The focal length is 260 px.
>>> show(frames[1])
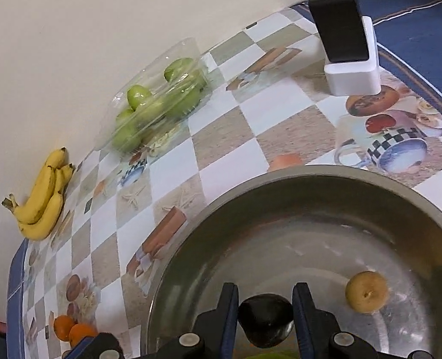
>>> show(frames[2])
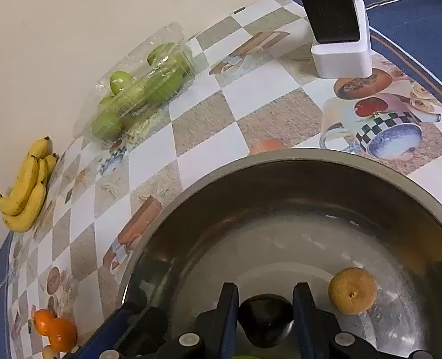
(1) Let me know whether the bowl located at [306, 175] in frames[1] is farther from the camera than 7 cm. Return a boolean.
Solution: true
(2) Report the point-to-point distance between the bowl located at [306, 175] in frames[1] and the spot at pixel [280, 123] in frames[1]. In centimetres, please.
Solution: 9.6 cm
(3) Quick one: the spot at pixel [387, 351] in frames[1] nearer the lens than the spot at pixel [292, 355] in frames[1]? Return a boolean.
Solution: true
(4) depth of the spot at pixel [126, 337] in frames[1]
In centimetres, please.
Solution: 22.4 cm
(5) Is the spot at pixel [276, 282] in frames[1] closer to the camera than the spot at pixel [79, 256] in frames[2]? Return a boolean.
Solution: true
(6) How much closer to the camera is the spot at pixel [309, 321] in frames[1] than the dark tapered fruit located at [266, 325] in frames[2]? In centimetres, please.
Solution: 2.6 cm
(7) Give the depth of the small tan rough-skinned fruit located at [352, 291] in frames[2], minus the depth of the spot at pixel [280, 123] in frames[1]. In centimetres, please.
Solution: -13.8 cm
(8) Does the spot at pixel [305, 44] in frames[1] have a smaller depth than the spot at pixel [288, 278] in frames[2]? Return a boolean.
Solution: false
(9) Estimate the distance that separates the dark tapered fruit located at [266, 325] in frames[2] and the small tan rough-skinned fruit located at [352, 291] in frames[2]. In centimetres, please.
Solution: 4.5 cm
